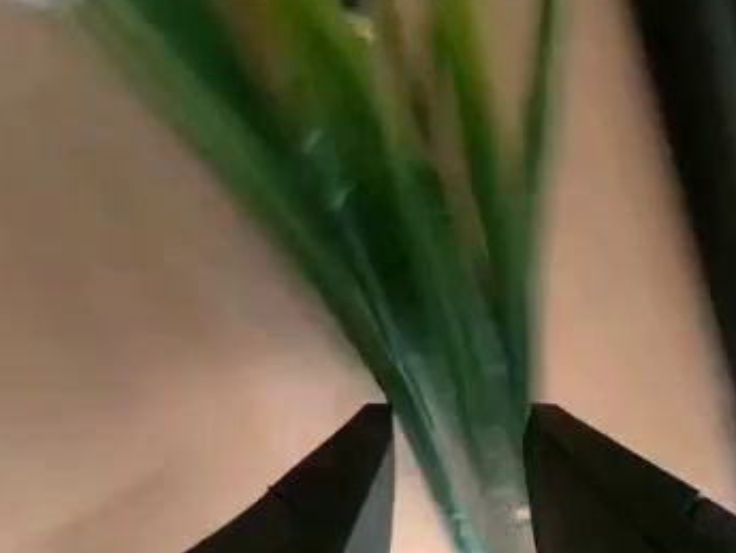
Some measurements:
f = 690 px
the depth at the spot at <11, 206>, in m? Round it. 0.11
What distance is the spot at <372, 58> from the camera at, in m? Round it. 0.12
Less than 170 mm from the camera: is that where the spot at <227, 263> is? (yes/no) Yes
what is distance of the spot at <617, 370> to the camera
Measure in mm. 151
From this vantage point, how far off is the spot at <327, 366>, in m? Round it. 0.13
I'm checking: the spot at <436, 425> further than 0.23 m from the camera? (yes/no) No
